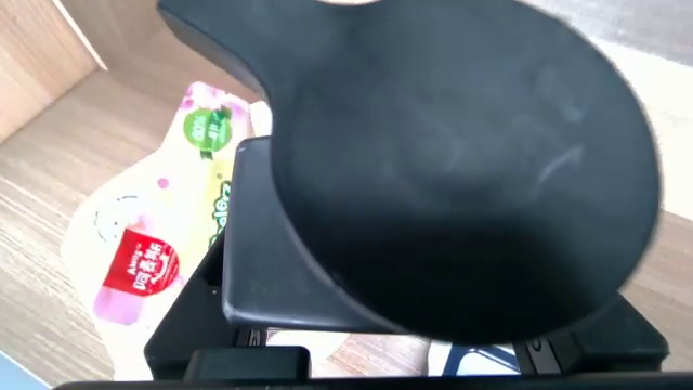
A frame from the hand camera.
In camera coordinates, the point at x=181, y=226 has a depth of 0.22m.
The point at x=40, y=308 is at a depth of 0.33m.
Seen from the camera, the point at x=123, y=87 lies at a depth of 0.46m.
